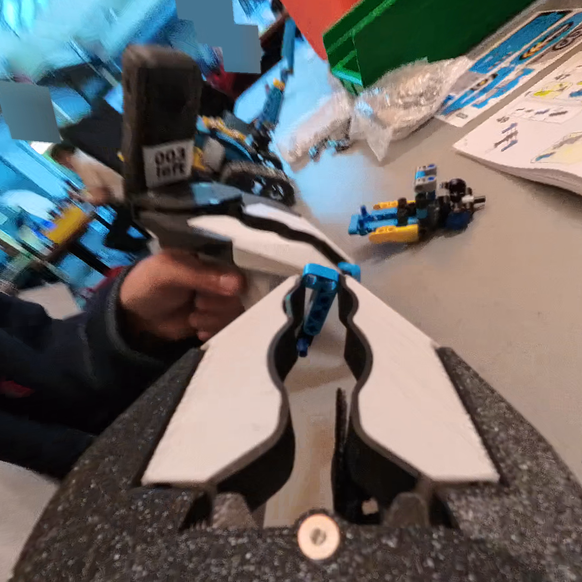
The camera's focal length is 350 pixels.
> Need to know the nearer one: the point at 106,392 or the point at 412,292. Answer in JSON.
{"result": "point at 412,292"}
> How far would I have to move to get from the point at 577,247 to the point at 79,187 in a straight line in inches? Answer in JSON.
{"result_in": 158.3}
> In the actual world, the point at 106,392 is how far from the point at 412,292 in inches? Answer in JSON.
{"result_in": 11.7}
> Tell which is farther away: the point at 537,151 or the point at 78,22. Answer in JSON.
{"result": "point at 78,22"}
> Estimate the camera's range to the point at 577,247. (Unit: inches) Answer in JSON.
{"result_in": 7.2}
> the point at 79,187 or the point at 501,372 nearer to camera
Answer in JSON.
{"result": "point at 501,372"}
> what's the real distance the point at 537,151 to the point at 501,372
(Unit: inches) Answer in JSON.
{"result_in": 6.9}
